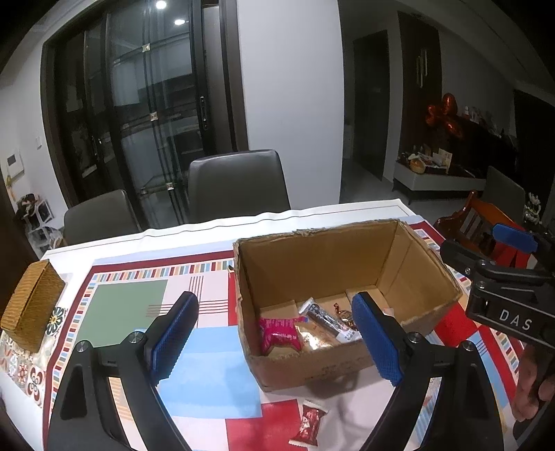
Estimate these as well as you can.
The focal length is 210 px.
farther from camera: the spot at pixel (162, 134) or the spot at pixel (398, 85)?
spot at pixel (398, 85)
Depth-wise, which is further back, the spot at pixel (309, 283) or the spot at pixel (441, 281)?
spot at pixel (309, 283)
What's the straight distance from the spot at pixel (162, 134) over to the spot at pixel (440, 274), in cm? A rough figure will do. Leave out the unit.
148
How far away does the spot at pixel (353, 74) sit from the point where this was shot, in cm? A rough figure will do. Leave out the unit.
243
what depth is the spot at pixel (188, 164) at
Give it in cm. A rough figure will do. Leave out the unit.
129
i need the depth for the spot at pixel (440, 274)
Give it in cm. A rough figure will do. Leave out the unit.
19
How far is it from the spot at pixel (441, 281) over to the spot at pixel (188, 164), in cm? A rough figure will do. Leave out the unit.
144
